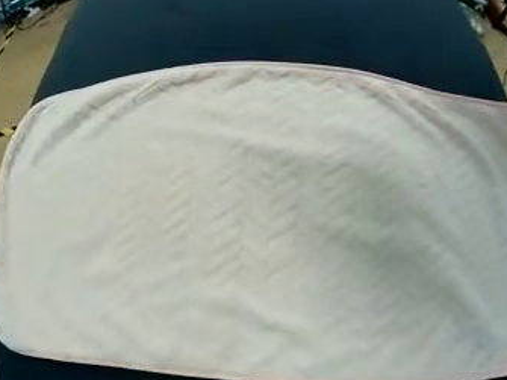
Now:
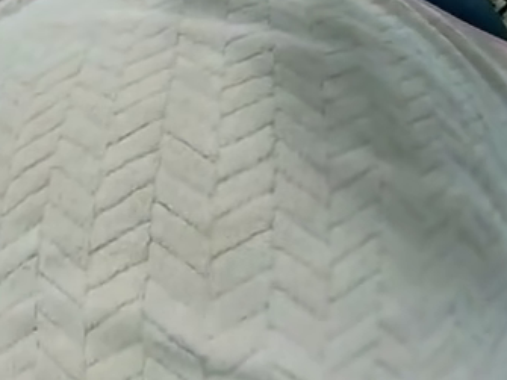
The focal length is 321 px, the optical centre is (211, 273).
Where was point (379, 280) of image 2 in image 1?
[349, 286]
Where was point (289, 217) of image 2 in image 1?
[303, 256]
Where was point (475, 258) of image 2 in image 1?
[417, 273]
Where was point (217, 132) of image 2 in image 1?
[269, 213]
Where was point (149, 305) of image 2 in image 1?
[238, 296]
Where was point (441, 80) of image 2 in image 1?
[409, 156]
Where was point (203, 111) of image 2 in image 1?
[262, 201]
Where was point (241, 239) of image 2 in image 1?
[280, 267]
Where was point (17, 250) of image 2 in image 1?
[170, 270]
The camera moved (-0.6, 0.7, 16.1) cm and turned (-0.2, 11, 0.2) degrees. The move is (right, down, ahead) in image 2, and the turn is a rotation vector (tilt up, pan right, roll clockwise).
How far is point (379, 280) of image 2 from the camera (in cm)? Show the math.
Same point in image 1: (349, 286)
Lens distortion: too large to triangulate
Depth by eye ≈ 13.4 cm
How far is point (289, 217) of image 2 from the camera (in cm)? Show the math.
Same point in image 1: (303, 256)
Lens distortion: small
Corrected for the turn = (303, 256) rotated by (0.2, -11, -0.2) degrees = (239, 255)
Shift in x = 239 − 289 = -50 px
Pixels from centre = 239 − 211 = 28 px
Depth = (focal length × move right − pixels from centre × move ahead) ÷ shift = (321 × (-0.6) − 28 × 16.1) ÷ (-50) = (-192.6 − 450.8) ÷ (-50) = -643.4 ÷ (-50) = 12.9 cm
